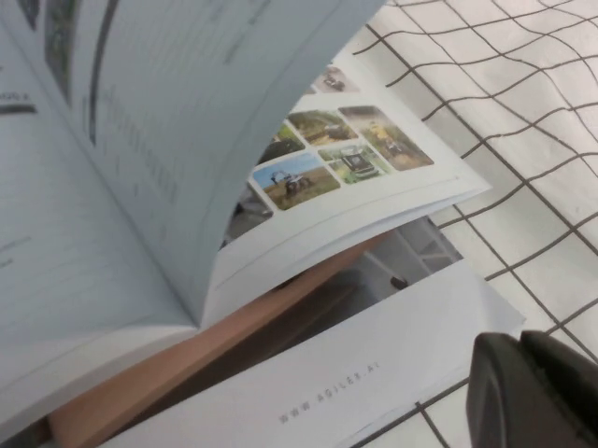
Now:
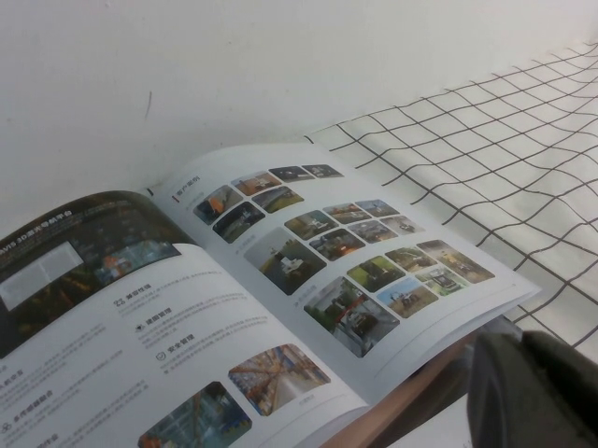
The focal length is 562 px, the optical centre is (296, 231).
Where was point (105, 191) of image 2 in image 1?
out of view
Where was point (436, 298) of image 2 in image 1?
[338, 185]
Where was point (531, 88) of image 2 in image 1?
out of view
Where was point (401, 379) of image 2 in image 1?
[258, 292]
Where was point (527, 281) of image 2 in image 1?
[475, 174]
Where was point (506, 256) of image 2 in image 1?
[457, 138]
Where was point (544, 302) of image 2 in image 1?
[488, 205]
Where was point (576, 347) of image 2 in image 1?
[517, 269]
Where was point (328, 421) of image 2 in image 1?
[129, 344]
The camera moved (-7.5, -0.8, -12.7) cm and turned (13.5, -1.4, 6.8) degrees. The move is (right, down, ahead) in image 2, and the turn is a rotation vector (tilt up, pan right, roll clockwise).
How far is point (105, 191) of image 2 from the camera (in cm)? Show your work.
In image 1: out of view, so can't triangulate
Depth by eye: about 55.5 cm
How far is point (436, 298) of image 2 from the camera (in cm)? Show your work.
In image 1: (338, 185)
Lens distortion: small
With the camera's turn undone = (338, 185) rotated by (-13.5, 1.4, -6.8) degrees = (354, 312)
Parallax in x = 354 - 436 = -82 px
Pixels from centre = 354 - 296 = 58 px
Depth = (focal length * move right - pixels from centre * move ahead) / parallax = (562 * (-7.5) - 58 * (-12.7)) / (-82) = (-4215 - (-736.6)) / (-82) = -3478.4 / (-82) = 42.4 cm
